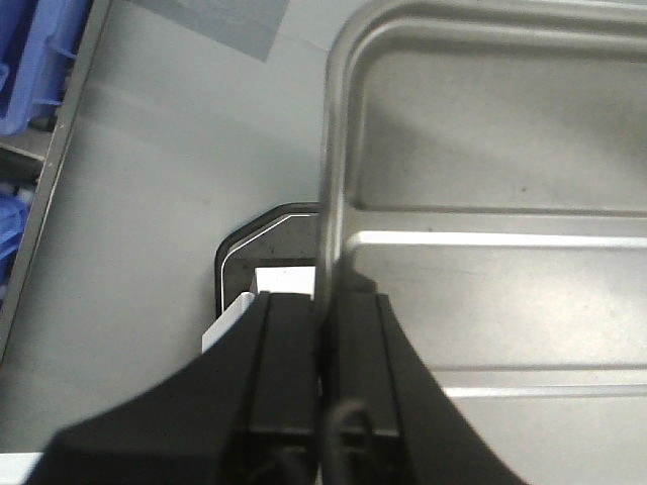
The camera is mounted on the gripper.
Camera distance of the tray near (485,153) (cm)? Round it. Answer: 16 centimetres
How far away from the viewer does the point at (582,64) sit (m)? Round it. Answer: 0.15 metres
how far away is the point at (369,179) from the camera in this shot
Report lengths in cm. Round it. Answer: 15 centimetres
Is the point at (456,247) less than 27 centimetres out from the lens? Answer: yes
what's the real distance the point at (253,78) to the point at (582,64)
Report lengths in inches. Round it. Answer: 33 inches
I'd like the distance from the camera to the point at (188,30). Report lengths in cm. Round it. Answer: 92 centimetres
